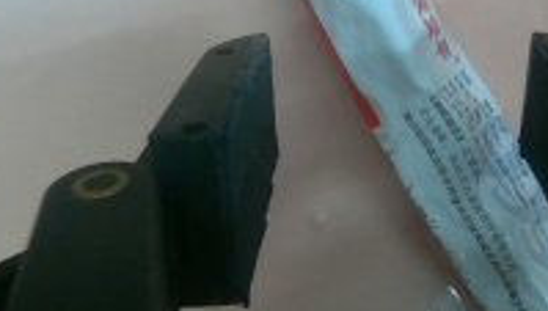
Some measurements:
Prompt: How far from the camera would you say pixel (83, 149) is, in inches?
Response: 5.0

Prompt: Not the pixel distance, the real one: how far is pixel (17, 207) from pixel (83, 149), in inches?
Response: 0.7

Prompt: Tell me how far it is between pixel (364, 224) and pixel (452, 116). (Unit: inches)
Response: 1.5

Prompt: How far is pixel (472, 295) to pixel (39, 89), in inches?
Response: 3.9

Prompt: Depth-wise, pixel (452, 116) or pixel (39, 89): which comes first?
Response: pixel (452, 116)

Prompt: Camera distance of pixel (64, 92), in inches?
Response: 5.0

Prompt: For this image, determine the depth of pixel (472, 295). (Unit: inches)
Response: 5.1

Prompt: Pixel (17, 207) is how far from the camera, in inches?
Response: 5.1

